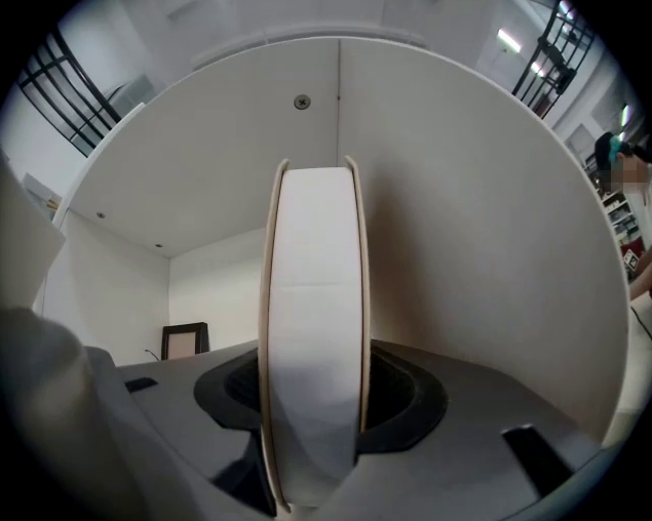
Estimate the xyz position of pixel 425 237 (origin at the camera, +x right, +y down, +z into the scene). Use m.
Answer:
(0.048, -0.011, 0.067)

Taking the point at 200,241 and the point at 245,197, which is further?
the point at 200,241

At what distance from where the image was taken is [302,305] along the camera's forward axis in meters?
0.07

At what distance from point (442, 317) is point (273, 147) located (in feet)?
0.66

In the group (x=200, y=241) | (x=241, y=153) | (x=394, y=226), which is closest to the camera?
(x=394, y=226)

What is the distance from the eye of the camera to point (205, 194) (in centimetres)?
16.3

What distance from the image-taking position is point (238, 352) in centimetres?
6.6

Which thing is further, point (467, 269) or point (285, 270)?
point (285, 270)

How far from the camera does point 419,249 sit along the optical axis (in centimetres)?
7.3

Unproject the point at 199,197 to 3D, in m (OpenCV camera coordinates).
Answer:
(-0.167, -0.083, 0.163)

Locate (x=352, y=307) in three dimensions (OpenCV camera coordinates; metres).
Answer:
(0.012, 0.021, 0.067)

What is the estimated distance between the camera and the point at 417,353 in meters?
0.06

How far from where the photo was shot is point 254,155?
140 mm

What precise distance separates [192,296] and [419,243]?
349 millimetres

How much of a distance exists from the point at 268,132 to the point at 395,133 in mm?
125

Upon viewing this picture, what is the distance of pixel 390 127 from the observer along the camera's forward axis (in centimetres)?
6.3

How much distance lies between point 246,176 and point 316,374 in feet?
0.68

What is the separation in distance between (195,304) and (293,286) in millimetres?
286

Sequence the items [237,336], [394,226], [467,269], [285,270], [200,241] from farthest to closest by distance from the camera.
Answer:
[200,241], [237,336], [394,226], [285,270], [467,269]

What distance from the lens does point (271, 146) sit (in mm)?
136

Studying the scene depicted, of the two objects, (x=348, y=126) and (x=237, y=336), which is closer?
(x=348, y=126)

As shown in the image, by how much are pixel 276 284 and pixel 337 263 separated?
29 mm

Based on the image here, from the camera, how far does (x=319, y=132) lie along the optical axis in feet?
0.44
